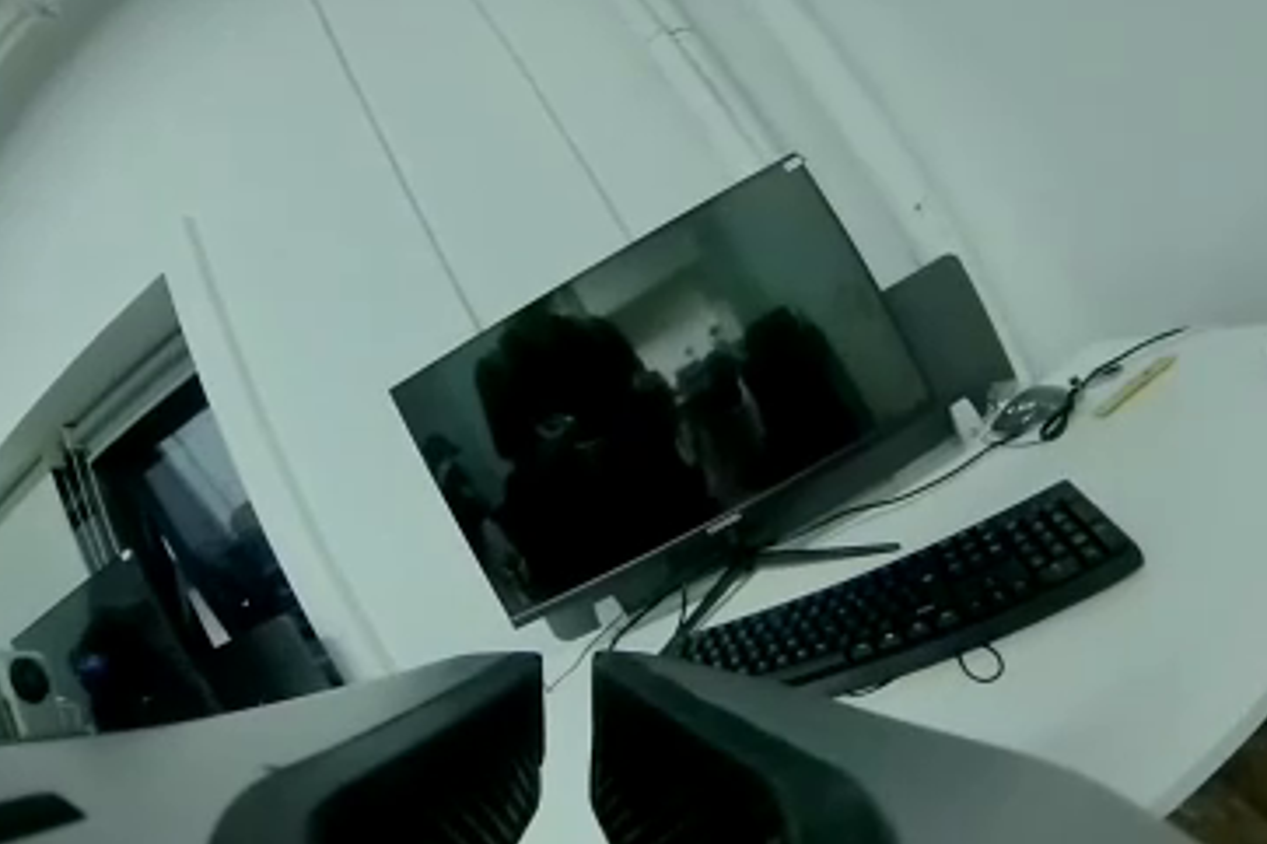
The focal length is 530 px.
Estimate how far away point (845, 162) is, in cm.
82.2
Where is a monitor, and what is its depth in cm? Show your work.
Pixel: (722, 379)
Endpoints: (459, 530), (878, 291)
Size in pixels = sqrt((878 - 459)^2 + (530 - 291)^2) = 482 px
Physical size ≈ 63.2 cm
Depth = focal length * physical size / size in pixels = 530 * 63.2 / 482 = 69.5 cm
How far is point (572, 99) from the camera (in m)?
0.914
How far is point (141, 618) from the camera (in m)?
0.717
